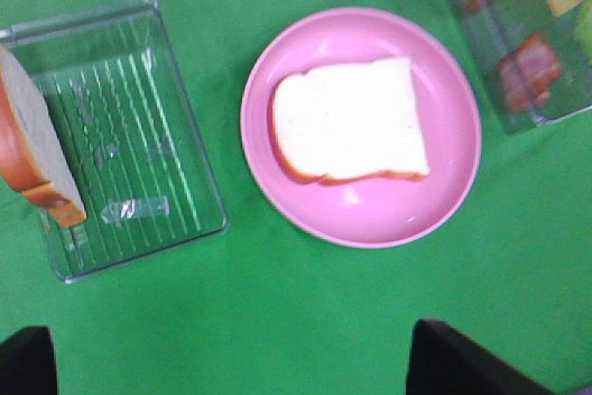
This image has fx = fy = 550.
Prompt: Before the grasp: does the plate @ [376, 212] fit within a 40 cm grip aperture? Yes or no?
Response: Yes

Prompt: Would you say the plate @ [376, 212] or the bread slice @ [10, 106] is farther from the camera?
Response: My answer is the plate.

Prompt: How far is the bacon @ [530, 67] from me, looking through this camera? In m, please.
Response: Estimated at 0.465 m.

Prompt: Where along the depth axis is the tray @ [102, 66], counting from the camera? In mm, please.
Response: Approximately 480 mm.

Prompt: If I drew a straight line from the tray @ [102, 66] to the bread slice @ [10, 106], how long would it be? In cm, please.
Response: They're about 16.8 cm apart.

